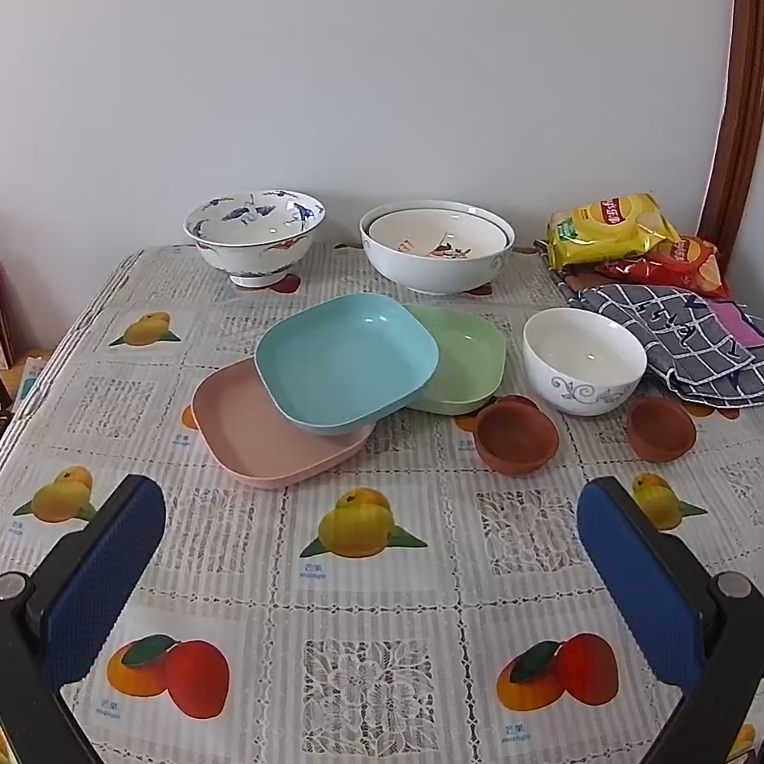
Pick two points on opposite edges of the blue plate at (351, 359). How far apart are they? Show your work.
Real size ≈ 14.2 cm
Edge pixels: (270, 397), (422, 326)
Size in the image = √((422 - 270)² + (397 - 326)²) = 168 px
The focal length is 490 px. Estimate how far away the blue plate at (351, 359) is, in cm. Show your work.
Depth = focal length × real size / size in the image = 490 × 14.2 / 168 = 41.4 cm
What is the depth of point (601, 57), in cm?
58.7
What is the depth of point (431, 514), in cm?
35.1
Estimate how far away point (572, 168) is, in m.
0.685
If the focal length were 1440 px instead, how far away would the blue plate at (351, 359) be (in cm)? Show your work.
Depth = focal length × real size / size in the image = 1440 × 14.2 / 168 = 121.7 cm
